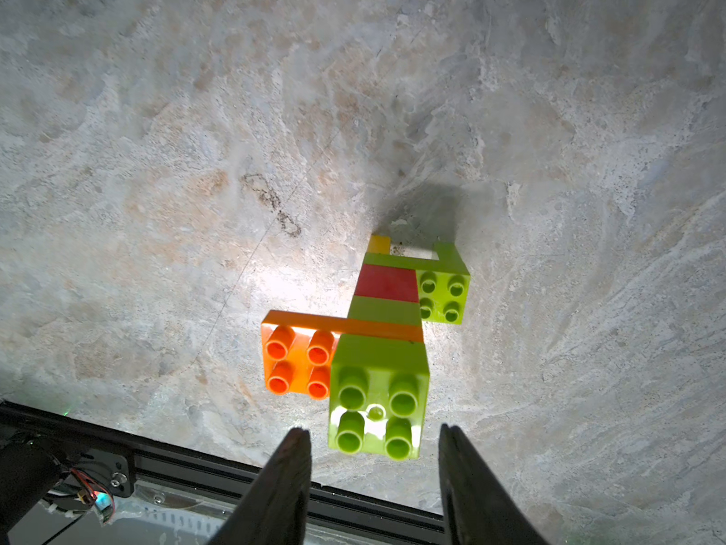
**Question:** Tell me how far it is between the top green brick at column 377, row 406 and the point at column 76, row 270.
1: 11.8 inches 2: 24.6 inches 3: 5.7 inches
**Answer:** 1

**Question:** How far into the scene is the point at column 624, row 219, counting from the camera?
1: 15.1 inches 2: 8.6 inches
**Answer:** 2

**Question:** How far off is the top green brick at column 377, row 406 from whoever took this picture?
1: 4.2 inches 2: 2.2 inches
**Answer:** 1

